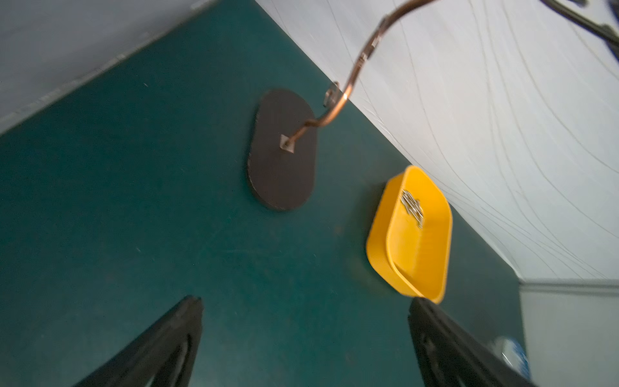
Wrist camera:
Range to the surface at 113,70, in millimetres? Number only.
286
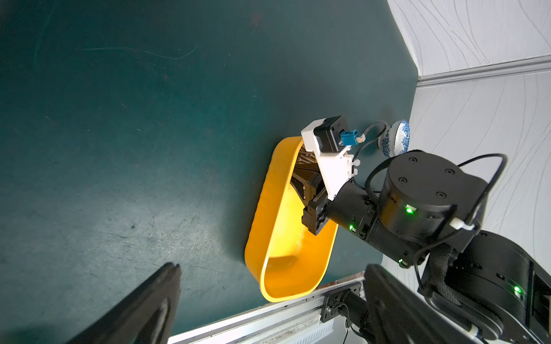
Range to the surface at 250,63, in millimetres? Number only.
268
